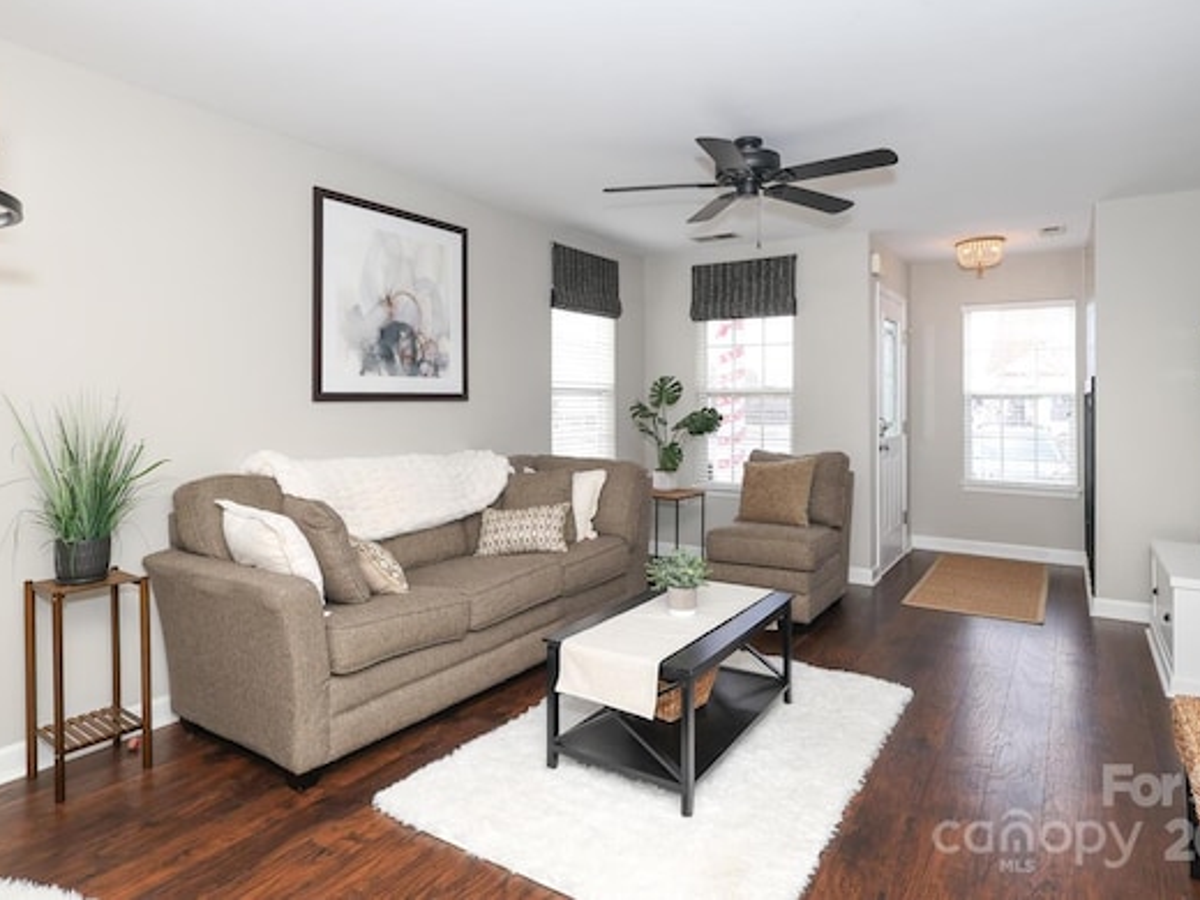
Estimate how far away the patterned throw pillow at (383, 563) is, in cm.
320.9
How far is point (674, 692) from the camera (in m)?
2.875
